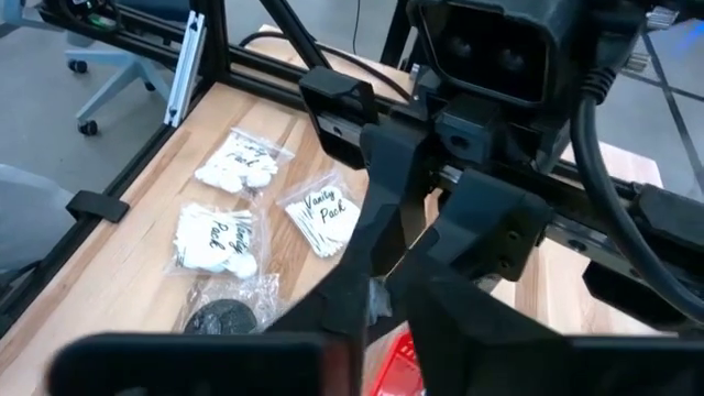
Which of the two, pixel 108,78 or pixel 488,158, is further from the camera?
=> Pixel 108,78.
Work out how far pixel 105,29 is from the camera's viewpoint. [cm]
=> 55.2 centimetres.
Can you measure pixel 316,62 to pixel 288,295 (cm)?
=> 30.5 centimetres.
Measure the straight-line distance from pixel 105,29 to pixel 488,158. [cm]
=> 65.6 centimetres.
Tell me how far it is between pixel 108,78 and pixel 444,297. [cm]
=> 190.5 centimetres.
